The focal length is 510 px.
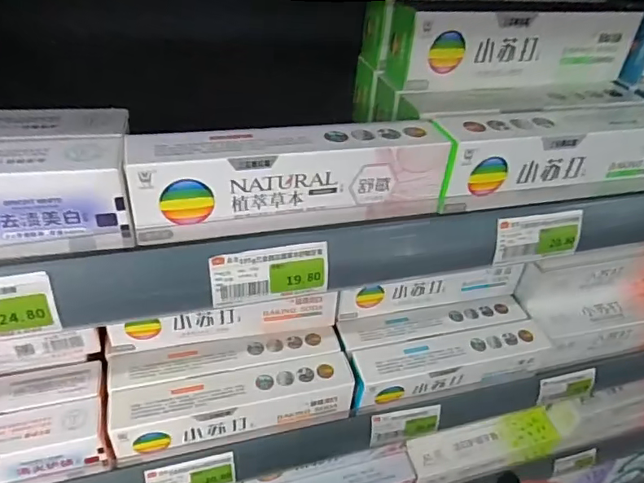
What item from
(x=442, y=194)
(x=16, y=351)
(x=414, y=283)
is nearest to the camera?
(x=442, y=194)

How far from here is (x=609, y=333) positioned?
591mm

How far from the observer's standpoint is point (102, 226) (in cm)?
31.0

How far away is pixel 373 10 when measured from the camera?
432 mm

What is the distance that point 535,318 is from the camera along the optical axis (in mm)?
576

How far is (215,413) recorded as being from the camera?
45.8 cm

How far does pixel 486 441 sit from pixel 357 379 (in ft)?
1.135

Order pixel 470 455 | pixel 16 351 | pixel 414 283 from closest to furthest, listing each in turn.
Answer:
pixel 16 351
pixel 414 283
pixel 470 455

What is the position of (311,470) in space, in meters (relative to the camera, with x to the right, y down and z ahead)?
(-0.014, 0.300, 0.662)

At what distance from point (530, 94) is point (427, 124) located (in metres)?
0.120

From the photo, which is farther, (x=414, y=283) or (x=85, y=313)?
(x=414, y=283)

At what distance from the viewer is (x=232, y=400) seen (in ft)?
1.526

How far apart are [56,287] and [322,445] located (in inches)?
18.32

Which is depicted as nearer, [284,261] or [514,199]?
[284,261]

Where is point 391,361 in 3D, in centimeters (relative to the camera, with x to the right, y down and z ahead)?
(7.0, 12.1, 51.0)

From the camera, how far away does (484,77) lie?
0.425m

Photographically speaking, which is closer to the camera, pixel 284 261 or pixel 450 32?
pixel 284 261

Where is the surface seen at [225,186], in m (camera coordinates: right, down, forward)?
(-0.060, -0.034, 0.320)

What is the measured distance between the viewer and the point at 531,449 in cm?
74.3

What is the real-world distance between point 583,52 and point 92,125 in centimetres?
39.6

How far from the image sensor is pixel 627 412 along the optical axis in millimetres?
787

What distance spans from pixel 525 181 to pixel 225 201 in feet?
0.734

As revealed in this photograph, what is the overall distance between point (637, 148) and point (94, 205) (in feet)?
1.306
